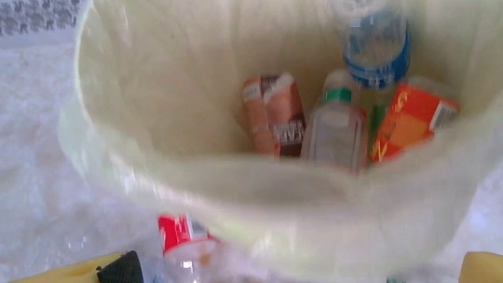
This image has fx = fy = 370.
The bottle at pixel (336, 137) is approximately 54mm in width.
